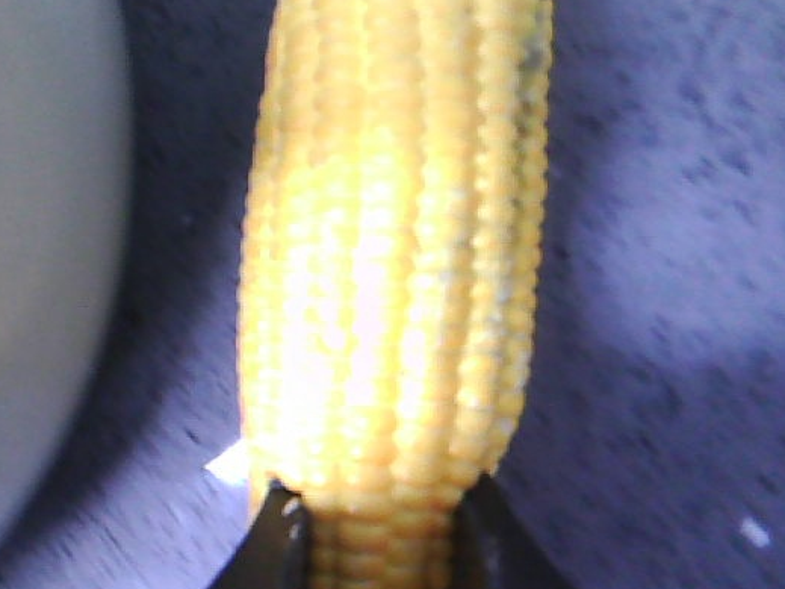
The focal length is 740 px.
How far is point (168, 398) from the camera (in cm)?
16.3
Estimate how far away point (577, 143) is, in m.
0.14
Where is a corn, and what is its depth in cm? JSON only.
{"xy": [390, 253], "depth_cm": 9.6}
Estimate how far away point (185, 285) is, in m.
0.16
